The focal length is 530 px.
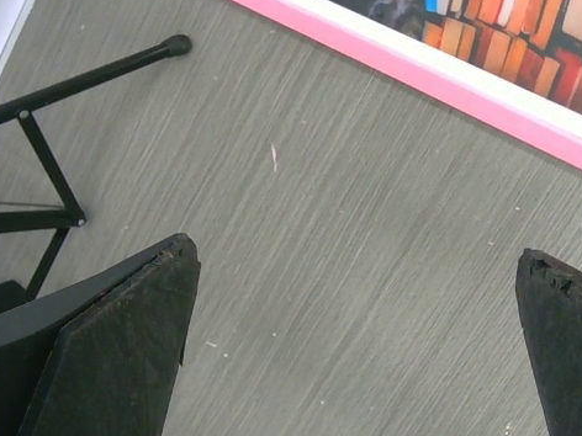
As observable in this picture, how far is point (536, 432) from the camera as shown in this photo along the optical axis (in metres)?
0.402

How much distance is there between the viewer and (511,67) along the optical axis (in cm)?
38.0

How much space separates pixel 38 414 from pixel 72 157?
540 millimetres

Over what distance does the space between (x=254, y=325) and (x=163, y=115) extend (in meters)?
0.220

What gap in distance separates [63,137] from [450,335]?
1.429 feet

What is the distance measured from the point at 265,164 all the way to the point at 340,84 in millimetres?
99

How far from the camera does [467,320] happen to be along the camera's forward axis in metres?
0.420

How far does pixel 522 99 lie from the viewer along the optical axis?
386 millimetres

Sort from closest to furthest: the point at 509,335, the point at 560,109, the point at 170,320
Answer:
1. the point at 170,320
2. the point at 560,109
3. the point at 509,335

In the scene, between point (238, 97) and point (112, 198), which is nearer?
point (238, 97)

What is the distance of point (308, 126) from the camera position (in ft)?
1.538

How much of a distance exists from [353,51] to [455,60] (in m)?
0.089

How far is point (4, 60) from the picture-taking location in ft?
2.017

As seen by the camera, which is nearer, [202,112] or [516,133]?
[516,133]

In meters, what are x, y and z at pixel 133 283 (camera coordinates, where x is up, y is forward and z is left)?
(-0.013, 0.116, 0.032)

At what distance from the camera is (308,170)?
1.546 ft

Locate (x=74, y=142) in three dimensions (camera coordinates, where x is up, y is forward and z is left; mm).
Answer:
(79, 579, 219)

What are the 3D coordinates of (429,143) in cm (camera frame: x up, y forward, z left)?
(6.1, 42.4, -11.4)

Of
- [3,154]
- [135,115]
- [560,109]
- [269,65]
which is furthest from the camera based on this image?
[3,154]

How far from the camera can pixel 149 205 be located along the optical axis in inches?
21.44

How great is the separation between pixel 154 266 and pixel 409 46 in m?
0.358

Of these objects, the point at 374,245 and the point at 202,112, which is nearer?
the point at 374,245

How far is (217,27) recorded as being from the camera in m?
0.502
